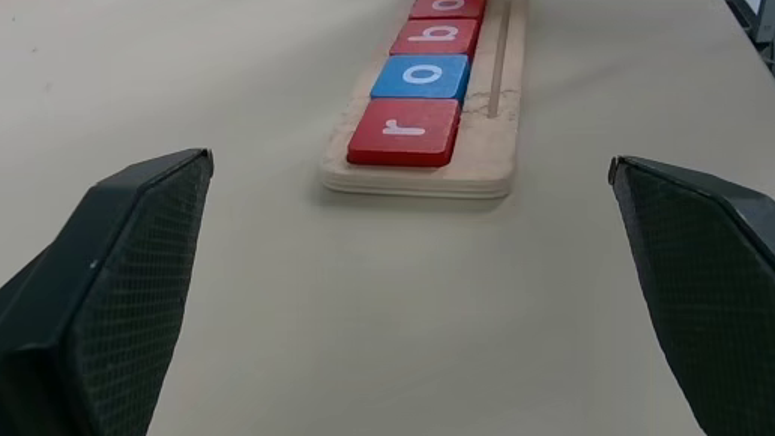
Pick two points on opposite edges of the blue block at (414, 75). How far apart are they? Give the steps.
True size ≈ 3.0 cm
Opposite edges: (379, 75), (468, 77)
Size in pixels = √((468 - 379)² + (77 - 75)²) = 89 px
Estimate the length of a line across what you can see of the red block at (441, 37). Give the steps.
True size ≈ 3.0 cm
Opposite edges: (399, 36), (477, 39)
Size in pixels = √((477 - 399)² + (39 - 36)²) = 78 px
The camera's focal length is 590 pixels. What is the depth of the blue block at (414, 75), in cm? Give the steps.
Depth = focal length · true size / size in pixels = 590 · 3.0 / 89 = 19.9 cm
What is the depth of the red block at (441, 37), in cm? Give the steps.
Depth = focal length · true size / size in pixels = 590 · 3.0 / 78 = 22.7 cm
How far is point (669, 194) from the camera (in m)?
0.083
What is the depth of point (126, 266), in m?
0.067
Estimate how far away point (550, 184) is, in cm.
16.2
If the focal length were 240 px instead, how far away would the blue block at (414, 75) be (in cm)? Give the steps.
Depth = focal length · true size / size in pixels = 240 · 3.0 / 89 = 8.1 cm
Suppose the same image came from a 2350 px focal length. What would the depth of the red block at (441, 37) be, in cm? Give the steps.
Depth = focal length · true size / size in pixels = 2350 · 3.0 / 78 = 90.4 cm
